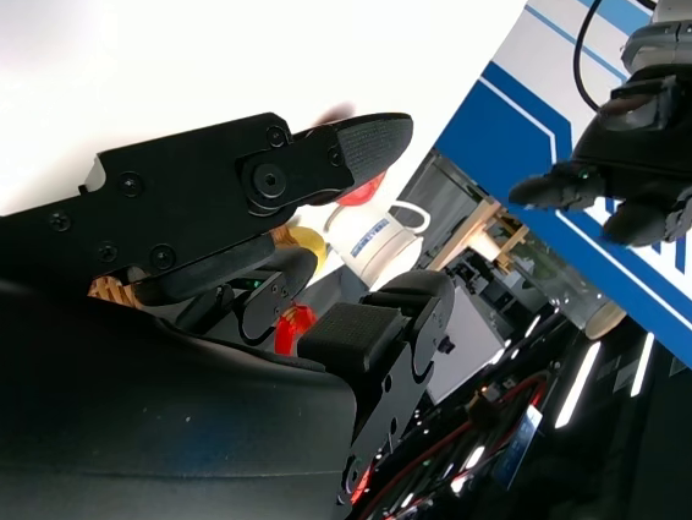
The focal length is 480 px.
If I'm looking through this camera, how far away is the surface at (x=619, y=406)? 350.3 cm
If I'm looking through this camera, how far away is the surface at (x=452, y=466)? 427.9 cm
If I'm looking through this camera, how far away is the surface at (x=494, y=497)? 364.1 cm
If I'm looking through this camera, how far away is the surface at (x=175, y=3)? 21.6 cm
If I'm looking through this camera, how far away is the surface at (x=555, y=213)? 117.7 cm
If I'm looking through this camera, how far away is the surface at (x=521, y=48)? 105.8 cm
